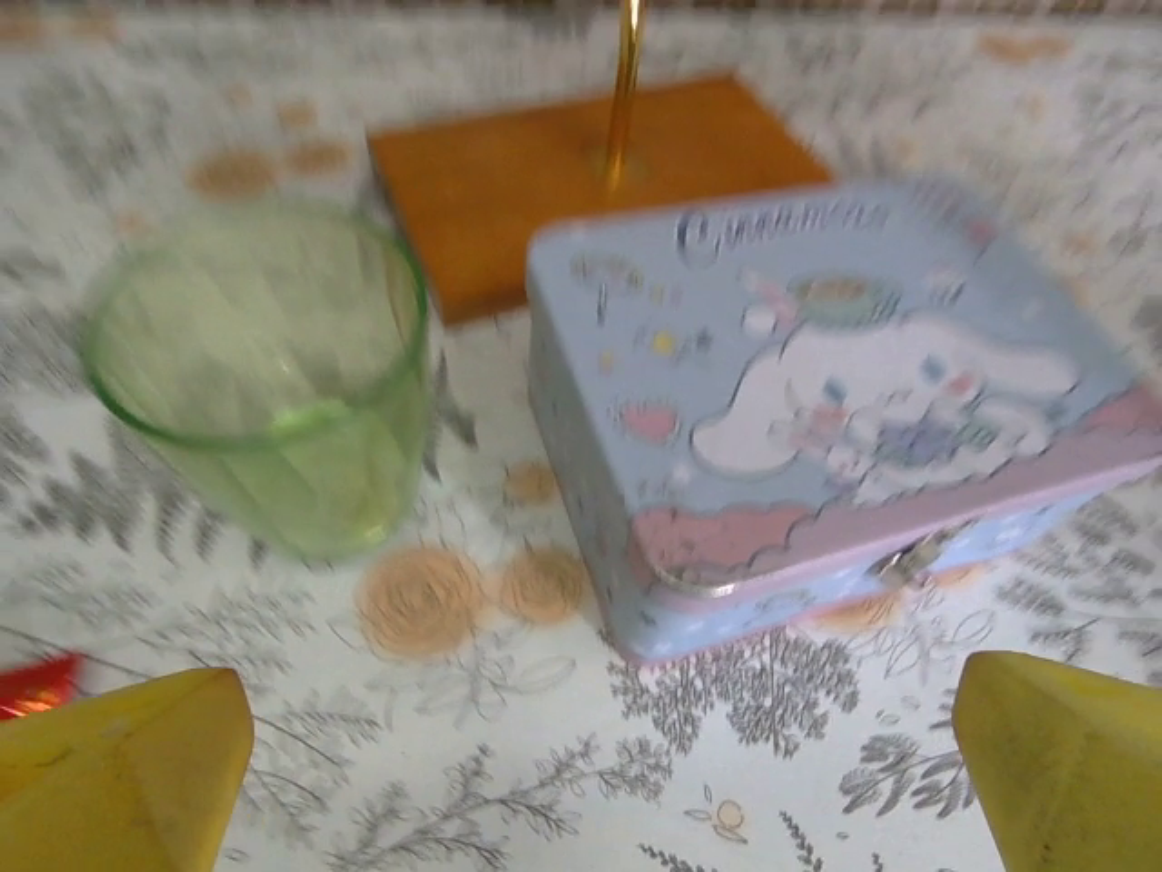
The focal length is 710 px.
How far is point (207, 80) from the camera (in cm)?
38.0
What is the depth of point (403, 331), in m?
0.204
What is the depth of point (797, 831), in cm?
20.7
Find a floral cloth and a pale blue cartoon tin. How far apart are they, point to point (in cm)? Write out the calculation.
Floral cloth: at (474, 734), depth: about 21.3 cm
Pale blue cartoon tin: at (821, 398), depth: about 20.0 cm
Difference across the image: about 14.2 cm
Depth difference = 21.3 - 20.0 = 1.3 cm
Total distance = sqrt(difference across the image^2 + depth difference^2) = sqrt(14.2^2 + 1.3^2) = 14.3 cm
